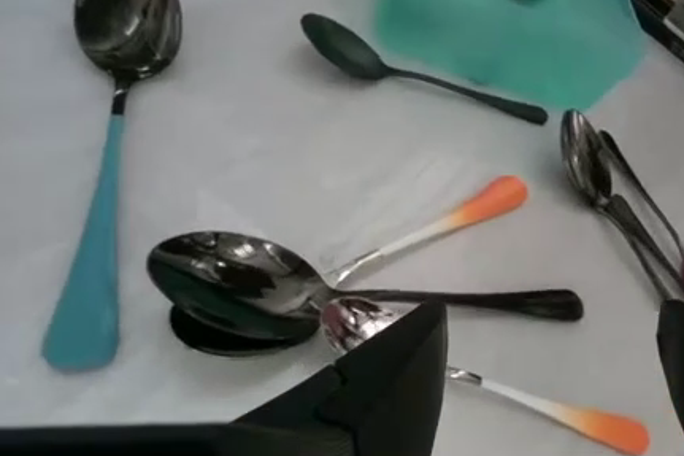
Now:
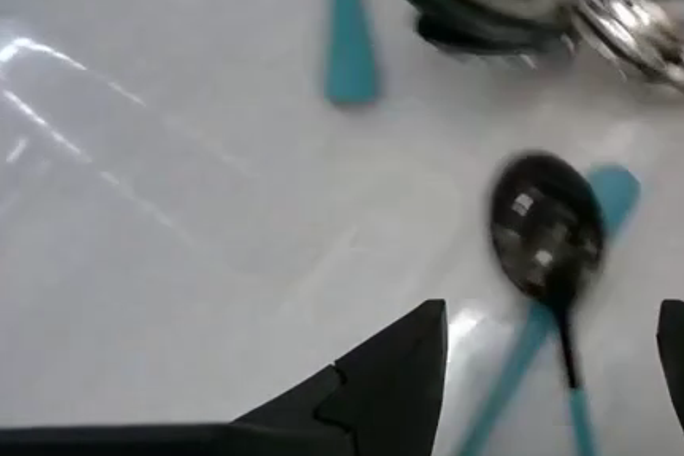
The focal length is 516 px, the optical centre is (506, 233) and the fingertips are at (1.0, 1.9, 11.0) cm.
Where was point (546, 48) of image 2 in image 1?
[292, 341]
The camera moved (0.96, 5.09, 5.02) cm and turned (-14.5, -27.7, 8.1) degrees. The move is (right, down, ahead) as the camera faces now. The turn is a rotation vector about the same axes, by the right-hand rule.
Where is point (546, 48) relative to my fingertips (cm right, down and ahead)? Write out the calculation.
In image 1: (292, 341)
Lens distortion: small
With the camera's turn undone = (292, 341) rotated by (14.5, 27.7, -8.1) degrees = (562, 213)
Disparity in y = 213 − 48 = 165 px
Pixels from centre = 213 − 233 = -20 px
Depth = (focal length × move down − pixels from centre × move ahead) ÷ disparity = (516 × 5.09 − (-20) × 5.02) ÷ 165 = (2626.44 − (-100.4)) ÷ 165 = 2726.84 ÷ 165 = 16.5 cm
Right of the camera = (x − centre x) × depth ÷ focal length = (546 − 506) × 16.5 ÷ 516 = 1.3 cm
Down from the camera = (y − centre y) × depth ÷ focal length = (48 − 233) × 16.5 ÷ 516 = -5.9 cm
From the fingertips = (right, down, depth) − fingertips = (1.3, -5.9, 16.5) − (1.0, 1.9, 11.0) = (0.3, -7.8, 5.5) cm
Would the fingertips close on that exact spot? no
